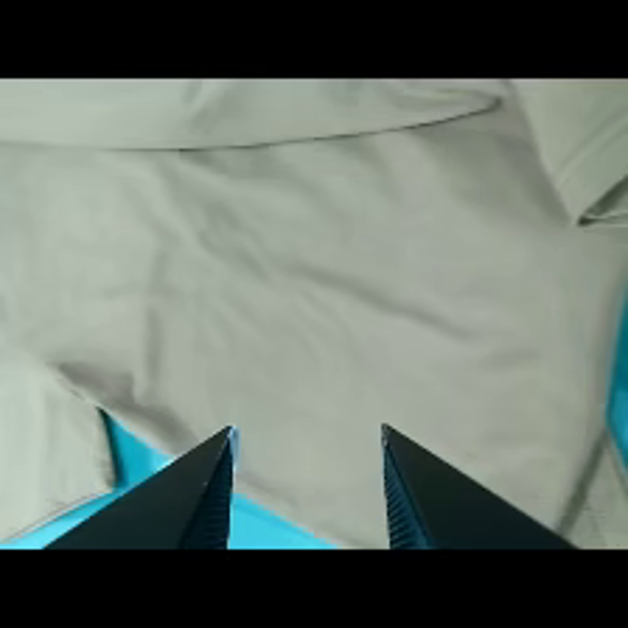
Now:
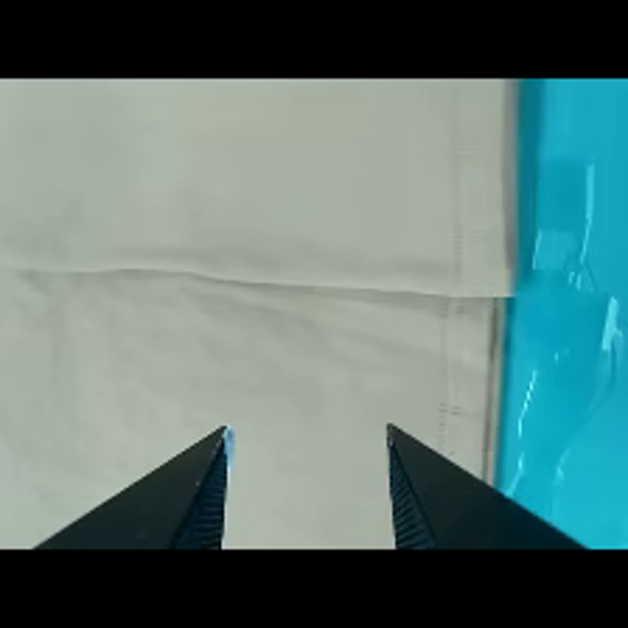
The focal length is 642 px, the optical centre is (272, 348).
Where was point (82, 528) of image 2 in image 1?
on the gripper
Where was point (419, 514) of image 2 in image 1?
on the gripper
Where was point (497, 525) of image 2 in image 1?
on the gripper
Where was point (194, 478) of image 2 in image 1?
on the gripper
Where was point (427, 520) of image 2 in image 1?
on the gripper
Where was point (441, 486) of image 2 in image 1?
on the gripper
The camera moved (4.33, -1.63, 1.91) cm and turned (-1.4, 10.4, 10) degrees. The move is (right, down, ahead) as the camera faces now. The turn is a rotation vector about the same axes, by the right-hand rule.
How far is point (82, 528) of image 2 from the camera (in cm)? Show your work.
Match in image 1: it moves with the camera, so can't triangulate
Depth by eye ≈ 10.9 cm
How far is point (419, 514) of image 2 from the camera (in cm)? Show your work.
Match in image 1: it moves with the camera, so can't triangulate
Depth by eye ≈ 14.0 cm
